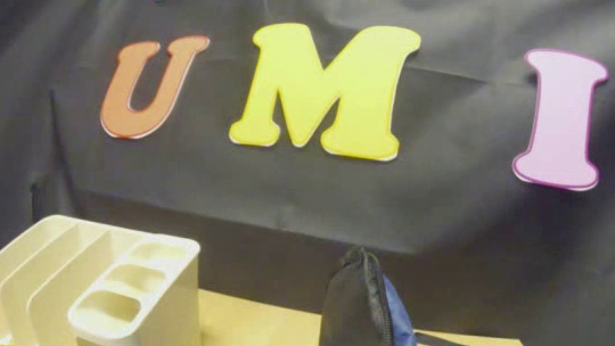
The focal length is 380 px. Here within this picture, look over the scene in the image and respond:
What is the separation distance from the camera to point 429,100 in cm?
67.2

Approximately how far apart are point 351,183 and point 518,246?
339mm

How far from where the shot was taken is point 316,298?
711 millimetres

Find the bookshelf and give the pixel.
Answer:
(101, 315)

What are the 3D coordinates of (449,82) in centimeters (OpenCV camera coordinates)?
(25.1, -20.7, 66.5)

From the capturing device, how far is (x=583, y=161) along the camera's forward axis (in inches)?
20.63

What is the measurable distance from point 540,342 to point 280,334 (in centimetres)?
52.0

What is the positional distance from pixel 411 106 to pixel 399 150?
0.331 feet

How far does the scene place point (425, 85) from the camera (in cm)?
67.9

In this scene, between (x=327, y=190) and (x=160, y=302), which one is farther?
(x=327, y=190)

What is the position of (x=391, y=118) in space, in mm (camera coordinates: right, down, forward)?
(151, -119, 692)

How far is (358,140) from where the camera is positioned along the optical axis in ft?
2.32

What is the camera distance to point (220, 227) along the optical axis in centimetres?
78.0

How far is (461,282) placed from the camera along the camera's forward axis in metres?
0.62

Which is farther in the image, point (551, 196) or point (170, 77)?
point (170, 77)

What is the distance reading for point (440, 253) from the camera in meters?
0.63

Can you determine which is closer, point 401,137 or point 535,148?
point 535,148

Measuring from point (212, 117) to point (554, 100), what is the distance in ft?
2.26
